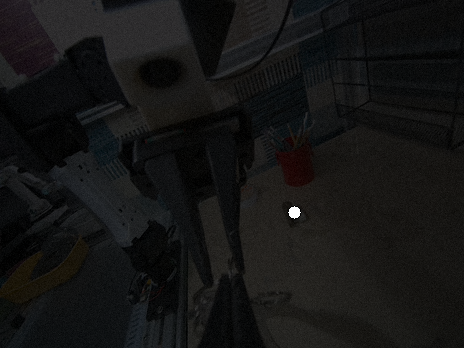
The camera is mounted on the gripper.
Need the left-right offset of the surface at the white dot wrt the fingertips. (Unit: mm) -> right 154
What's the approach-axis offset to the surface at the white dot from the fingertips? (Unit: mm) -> 329
